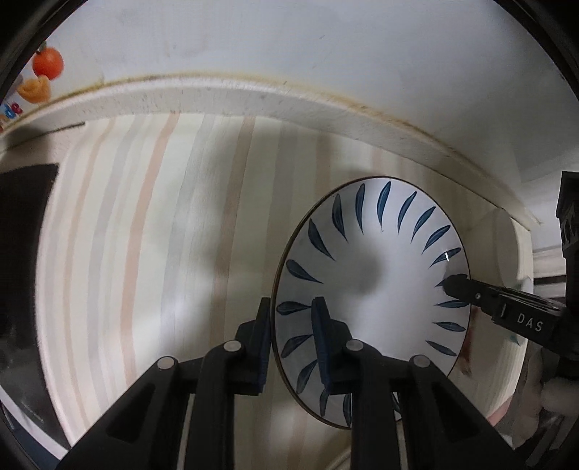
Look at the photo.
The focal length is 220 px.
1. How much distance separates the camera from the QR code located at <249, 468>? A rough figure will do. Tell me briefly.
I can't find the QR code in this picture.
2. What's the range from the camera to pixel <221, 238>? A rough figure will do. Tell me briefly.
The camera sees pixel <221, 238> at a depth of 19 centimetres.
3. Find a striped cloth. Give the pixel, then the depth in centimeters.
<152, 235>, 18 centimetres
